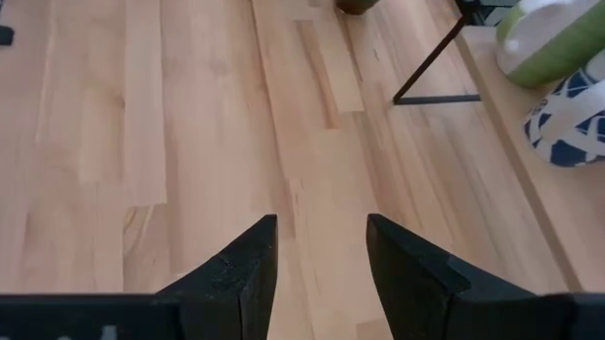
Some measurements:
[request] I need the depth offset of the spot at (210, 50) relative to the spot at (144, 308), please. Report lengths in centimeters. Answer in a sentence.
[reply] The range offset of the spot at (210, 50) beyond the spot at (144, 308) is 41.9cm.
[request] Is the spot at (587, 138) nearer the camera than the spot at (385, 178), or is it the reverse? Answer in a sentence.
[reply] Between the spot at (385, 178) and the spot at (587, 138), the nearer to the camera turns out to be the spot at (587, 138).
[request] what is distance of the spot at (226, 21) to the camera
Report lengths in centimeters. Answer in a sentence.
[reply] In this image, the depth of the spot at (226, 21) is roughly 48.1cm.
[request] Is it more than 25cm from the camera to the spot at (352, 209)?
[reply] yes
[request] How far does the camera sit from the spot at (474, 263) in centimeters? Answer in a sentence.
[reply] From the lens, the spot at (474, 263) is about 40.6cm away.
[request] Tell me how far it is between the spot at (144, 308) and the spot at (210, 50). Report lengths in centimeters. Answer in a sentence.
[reply] The spot at (144, 308) and the spot at (210, 50) are 47.1cm apart.
